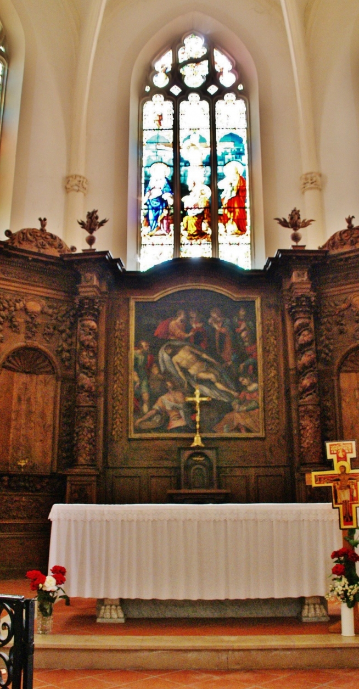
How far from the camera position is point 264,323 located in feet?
38.1

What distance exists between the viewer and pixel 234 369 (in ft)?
37.1

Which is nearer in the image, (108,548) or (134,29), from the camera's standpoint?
(108,548)

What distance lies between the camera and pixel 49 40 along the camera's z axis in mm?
13449

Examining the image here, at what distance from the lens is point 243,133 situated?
14.2m

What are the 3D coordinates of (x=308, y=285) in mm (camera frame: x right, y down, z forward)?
(2270, -1036, 11293)

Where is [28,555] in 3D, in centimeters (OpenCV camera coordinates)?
(-239, 336, 1020)

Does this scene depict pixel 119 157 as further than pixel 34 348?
Yes

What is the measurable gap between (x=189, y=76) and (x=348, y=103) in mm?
3879

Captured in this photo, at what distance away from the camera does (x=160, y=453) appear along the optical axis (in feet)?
35.9

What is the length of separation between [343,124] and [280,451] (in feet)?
22.2

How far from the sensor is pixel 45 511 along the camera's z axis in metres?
10.6

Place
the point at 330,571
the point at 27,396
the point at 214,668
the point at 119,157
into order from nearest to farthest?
the point at 214,668 → the point at 330,571 → the point at 27,396 → the point at 119,157

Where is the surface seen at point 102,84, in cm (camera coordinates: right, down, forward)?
(-167, -567, 1398)

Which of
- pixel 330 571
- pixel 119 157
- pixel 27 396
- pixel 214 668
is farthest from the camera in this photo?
pixel 119 157

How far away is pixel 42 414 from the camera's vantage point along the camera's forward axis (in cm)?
1097

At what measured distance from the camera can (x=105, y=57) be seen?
14147 millimetres

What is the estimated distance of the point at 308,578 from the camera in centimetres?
682

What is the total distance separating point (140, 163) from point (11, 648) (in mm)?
12075

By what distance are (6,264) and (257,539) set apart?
6633 mm

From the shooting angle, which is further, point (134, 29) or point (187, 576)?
point (134, 29)

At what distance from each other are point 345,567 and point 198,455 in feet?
15.5

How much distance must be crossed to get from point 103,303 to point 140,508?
5221 mm
